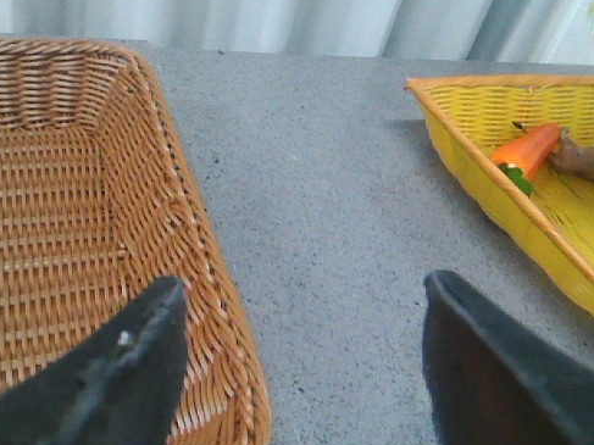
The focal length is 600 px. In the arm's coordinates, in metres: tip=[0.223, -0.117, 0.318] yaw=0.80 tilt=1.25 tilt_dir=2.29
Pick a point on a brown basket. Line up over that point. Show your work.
Brown basket: pixel (37, 211)
Where the gripper would land: below the picture
Gap right in the picture ≈ -0.114 m
Gap up in the picture ≈ 0.207 m
Picture right, in the arm's axes = (cos(yaw), sin(yaw)) = (cos(0.80), sin(0.80)) = (0.697, 0.717)
Picture up, in the arm's axes = (-sin(yaw), cos(yaw)) = (-0.717, 0.697)
Move = gap right * picture right + gap up * picture up = -0.114 * (0.697, 0.717) + 0.207 * (-0.717, 0.697) = (-0.228, 0.063) m
Goal = tip + move = (0.223, -0.117) + (-0.228, 0.063) = (-0.005, -0.054) m
Distance to move = sqrt((-0.228)^2 + 0.063^2) = 0.237 m
Already lined up (within 0.02 m)? 0.237 >= 0.02, so no
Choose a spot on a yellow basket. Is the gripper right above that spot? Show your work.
Yellow basket: pixel (548, 235)
Where the gripper would land: below the picture
Gap right in the picture ≈ 0.218 m
Gap up in the picture ≈ 0.227 m
Picture right, in the arm's axes = (cos(yaw), sin(yaw)) = (cos(0.80), sin(0.80)) = (0.697, 0.717)
Picture up, in the arm's axes = (-sin(yaw), cos(yaw)) = (-0.717, 0.697)
Move = gap right * picture right + gap up * picture up = 0.218 * (0.697, 0.717) + 0.227 * (-0.717, 0.697) = (-0.011, 0.315) m
Goal = tip + move = (0.223, -0.117) + (-0.011, 0.315) = (0.212, 0.198) m
Distance to move = sqrt((-0.011)^2 + 0.315^2) = 0.315 m
Lined up (within 0.02 m)? 0.315 >= 0.02, so no
